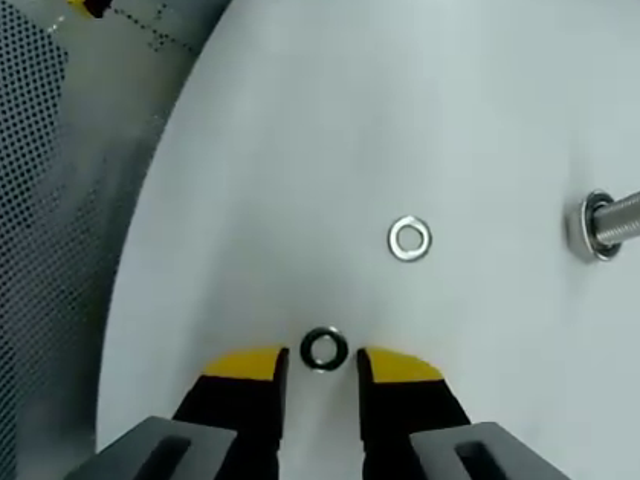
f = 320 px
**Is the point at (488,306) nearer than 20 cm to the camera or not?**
Yes.

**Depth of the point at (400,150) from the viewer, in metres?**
Somewhere near 0.141 m.

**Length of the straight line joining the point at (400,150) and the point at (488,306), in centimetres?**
Around 8.1 cm, point to point.

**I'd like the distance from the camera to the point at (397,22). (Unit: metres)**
The camera is 0.154 m from the point at (397,22).

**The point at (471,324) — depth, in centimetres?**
Maybe 12.8 cm.

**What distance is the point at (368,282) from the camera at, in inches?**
I'd say 5.2 in.

